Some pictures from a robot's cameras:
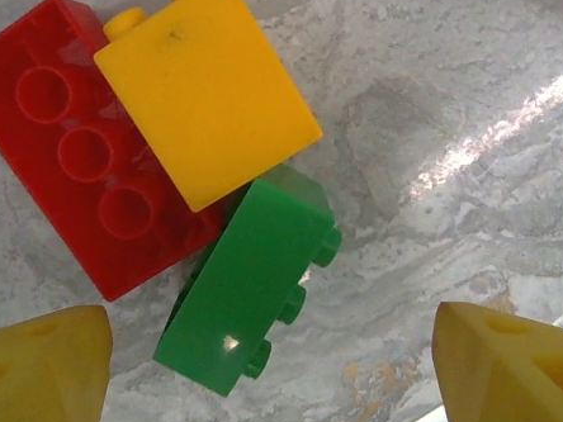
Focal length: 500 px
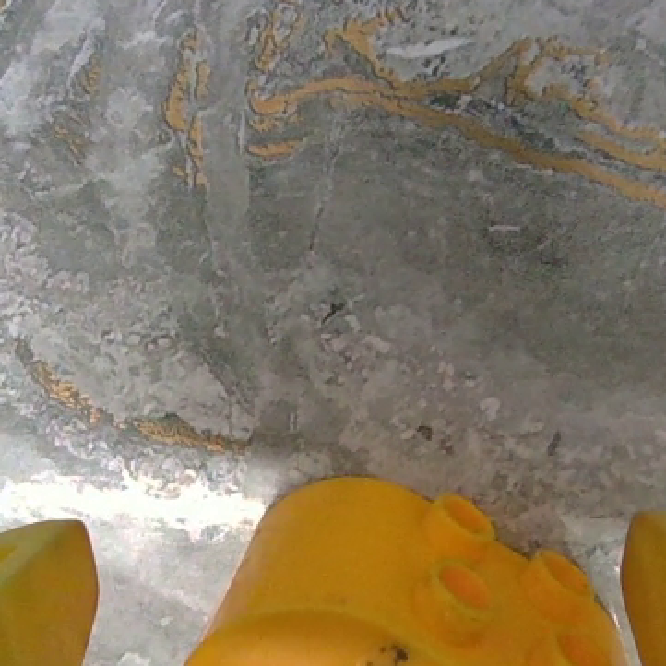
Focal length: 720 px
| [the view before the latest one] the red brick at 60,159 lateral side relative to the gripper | left |
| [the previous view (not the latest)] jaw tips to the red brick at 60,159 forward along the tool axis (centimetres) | 3 |
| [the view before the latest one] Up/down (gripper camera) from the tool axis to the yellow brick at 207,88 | up |
